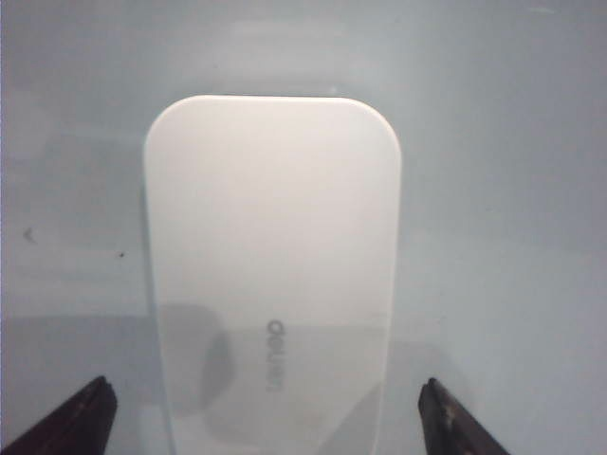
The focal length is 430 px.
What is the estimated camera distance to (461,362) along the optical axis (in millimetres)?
164

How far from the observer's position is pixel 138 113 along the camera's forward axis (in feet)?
0.413

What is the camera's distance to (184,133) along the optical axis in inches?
4.85

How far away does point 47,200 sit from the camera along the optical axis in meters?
0.134

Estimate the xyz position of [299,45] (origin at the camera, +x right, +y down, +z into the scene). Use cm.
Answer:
(-0.3, -5.1, 12.2)

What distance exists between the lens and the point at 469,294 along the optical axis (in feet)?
0.504

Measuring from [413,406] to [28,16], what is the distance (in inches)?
7.07

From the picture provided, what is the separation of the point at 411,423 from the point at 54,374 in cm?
13.5

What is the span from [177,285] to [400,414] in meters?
0.099

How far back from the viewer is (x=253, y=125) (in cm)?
12.1

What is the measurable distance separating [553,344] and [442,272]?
0.055 m

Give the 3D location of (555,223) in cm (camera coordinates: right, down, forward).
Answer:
(8.3, -0.1, 14.5)

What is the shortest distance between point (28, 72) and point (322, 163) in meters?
0.086

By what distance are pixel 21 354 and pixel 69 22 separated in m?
0.113

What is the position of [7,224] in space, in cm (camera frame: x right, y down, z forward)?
(-9.5, -0.1, 13.6)

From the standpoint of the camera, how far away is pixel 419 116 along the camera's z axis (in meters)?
0.130

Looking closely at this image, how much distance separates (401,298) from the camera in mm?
152

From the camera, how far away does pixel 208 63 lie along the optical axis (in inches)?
4.82
